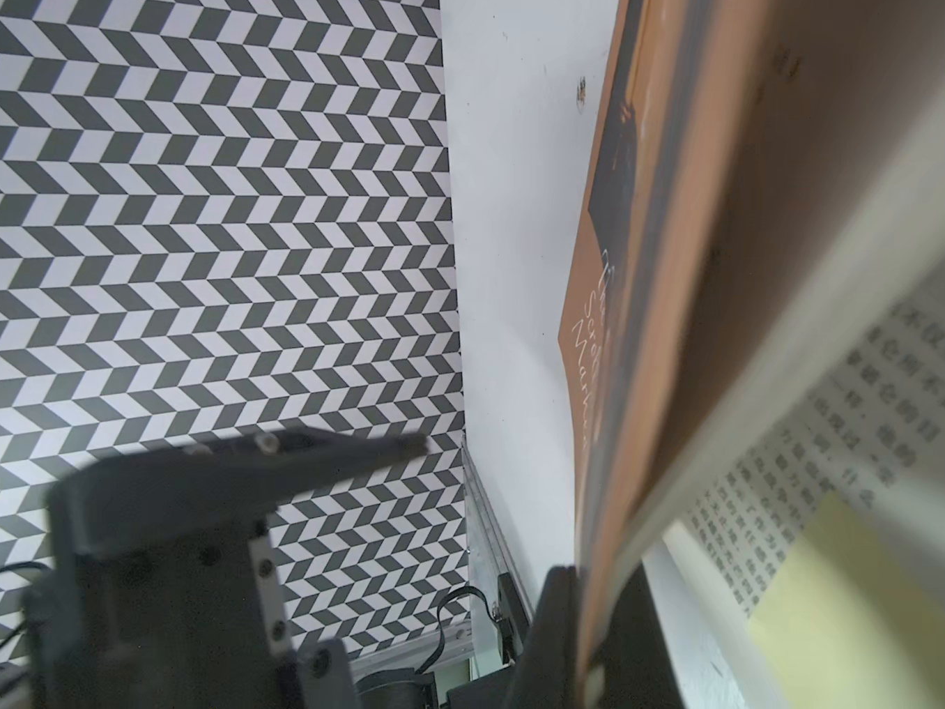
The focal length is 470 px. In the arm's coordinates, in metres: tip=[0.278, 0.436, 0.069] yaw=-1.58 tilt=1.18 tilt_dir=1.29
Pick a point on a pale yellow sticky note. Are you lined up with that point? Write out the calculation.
Pale yellow sticky note: at (843, 592)
Going straight down, the gripper lands at: (765, 503)
Error right in the picture ≈ 0.022 m
Error up in the picture ≈ -0.007 m
Picture right, in the arm's axes = (cos(yaw), sin(yaw)) = (cos(-1.58), sin(-1.58)) = (-0.009, -1.000)
Picture up, in the arm's axes = (-sin(yaw), cos(yaw)) = (1.000, -0.009)
Move = error right × picture right + error up × picture up = 0.022 × (-0.009, -1.000) + (-0.007) × (1.000, -0.009) = (-0.007, -0.022) m
Goal = tip + move = (0.278, 0.436) + (-0.007, -0.022) = (0.271, 0.414) m
Distance to move = √((-0.007)² + (-0.022)²) = 0.023 m
Lined up (within 0.02 m)? 0.023 ≥ 0.02, so no
